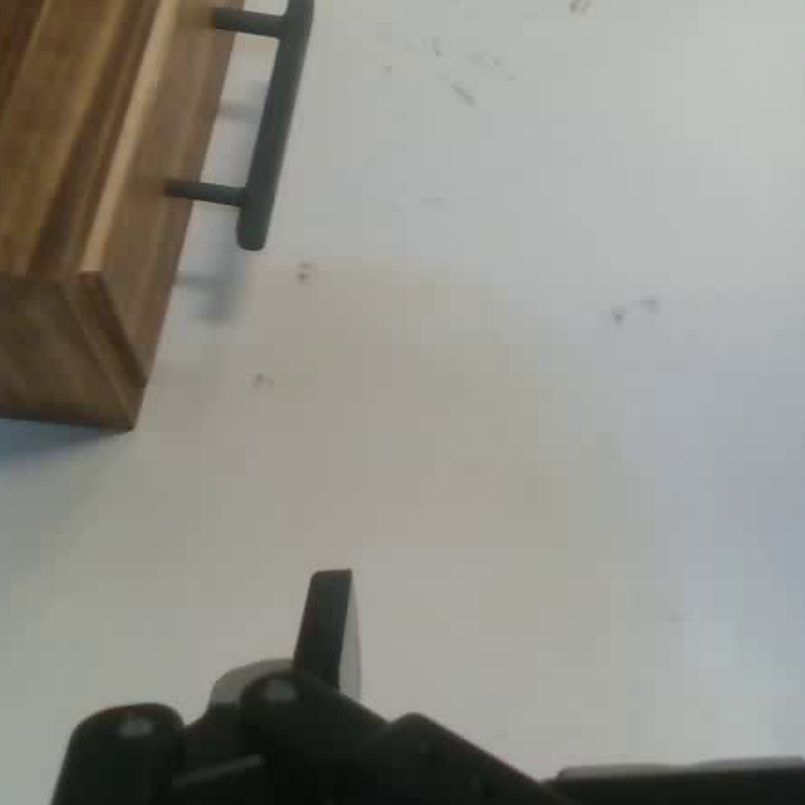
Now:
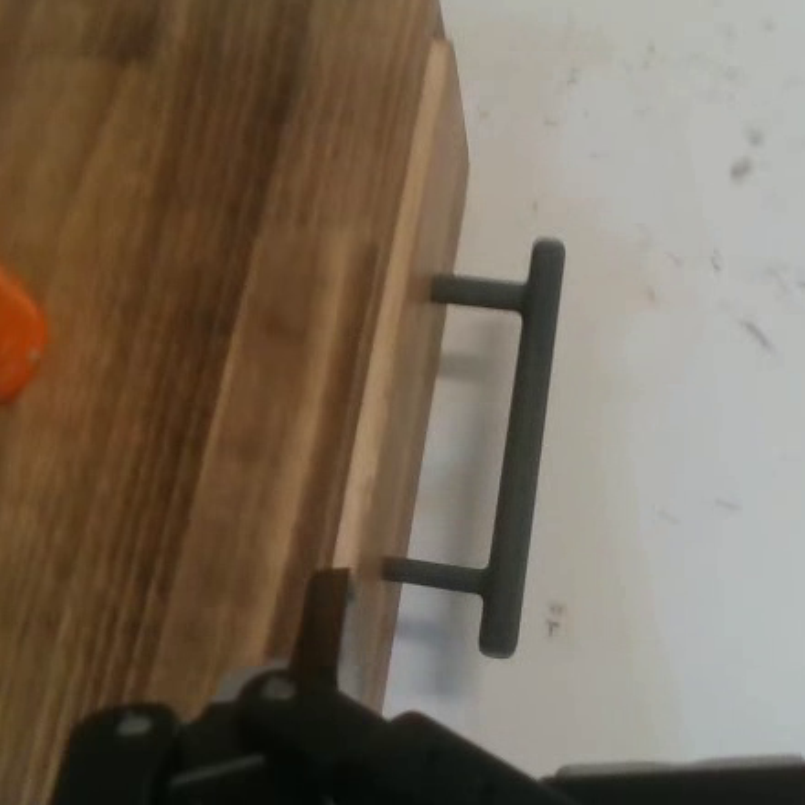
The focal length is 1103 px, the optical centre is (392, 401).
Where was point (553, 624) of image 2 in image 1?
[303, 276]
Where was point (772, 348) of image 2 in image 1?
[473, 101]
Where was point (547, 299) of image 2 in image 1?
[300, 26]
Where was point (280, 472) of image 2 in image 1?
[85, 61]
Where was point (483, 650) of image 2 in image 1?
[241, 245]
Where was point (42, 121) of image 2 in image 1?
out of view
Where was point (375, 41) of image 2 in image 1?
out of view
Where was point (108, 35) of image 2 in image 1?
out of view
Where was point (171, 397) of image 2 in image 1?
[3, 17]
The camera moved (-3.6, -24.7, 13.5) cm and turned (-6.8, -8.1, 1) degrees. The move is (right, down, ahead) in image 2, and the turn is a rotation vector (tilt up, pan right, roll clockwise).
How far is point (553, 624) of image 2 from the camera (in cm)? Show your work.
Same point in image 1: (303, 276)
Lens distortion: small
Corrected for the turn = (303, 276) rotated by (6.8, 8.1, -1) degrees = (456, 141)
Parallax in y = 141 - 624 = -483 px
Pixels from centre = 141 - 401 = -260 px
Depth = (focal length * move down - pixels from centre * move ahead) / parallax = (1103 * (-24.7) - (-260) * 13.5) / (-483) = (-27244.1 - (-3510)) / (-483) = -23734.1 / (-483) = 49.1 cm
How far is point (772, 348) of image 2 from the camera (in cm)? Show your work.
Same point in image 1: (473, 101)
Lens distortion: small
Corrected for the turn = (473, 101) rotated by (6.8, 8.1, -1) degrees = (633, -56)
Parallax in y = -56 - 348 = -404 px
Pixels from centre = -56 - 401 = -457 px
Depth = (focal length * move down - pixels from centre * move ahead) / parallax = (1103 * (-24.7) - (-457) * 13.5) / (-404) = (-27244.1 - (-6169.5)) / (-404) = -21074.6 / (-404) = 52.2 cm
